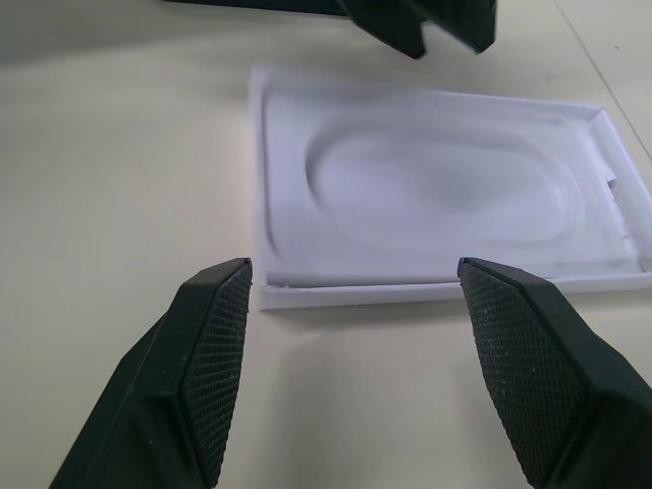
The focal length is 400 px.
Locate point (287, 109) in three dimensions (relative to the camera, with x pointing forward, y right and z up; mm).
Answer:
(179, -15, 60)

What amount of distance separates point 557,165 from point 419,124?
76 millimetres

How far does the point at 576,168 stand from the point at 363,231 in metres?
0.126

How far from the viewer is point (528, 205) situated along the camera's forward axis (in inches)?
7.40

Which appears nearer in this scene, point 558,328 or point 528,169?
point 558,328

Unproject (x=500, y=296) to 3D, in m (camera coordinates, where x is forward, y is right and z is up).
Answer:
(0.081, 0.036, -0.011)

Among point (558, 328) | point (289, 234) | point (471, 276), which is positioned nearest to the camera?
point (558, 328)

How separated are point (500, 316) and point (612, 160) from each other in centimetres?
17.9

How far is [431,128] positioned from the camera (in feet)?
0.626

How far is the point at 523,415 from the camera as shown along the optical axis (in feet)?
0.234

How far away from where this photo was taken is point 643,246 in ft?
0.610

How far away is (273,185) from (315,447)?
9.5 cm

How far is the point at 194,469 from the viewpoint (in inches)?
2.51

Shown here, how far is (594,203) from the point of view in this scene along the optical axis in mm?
194

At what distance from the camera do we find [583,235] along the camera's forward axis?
18.5cm

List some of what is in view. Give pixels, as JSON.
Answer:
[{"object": "white insert", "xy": [438, 199]}]

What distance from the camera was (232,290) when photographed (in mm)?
81

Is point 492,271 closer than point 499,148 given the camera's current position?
Yes
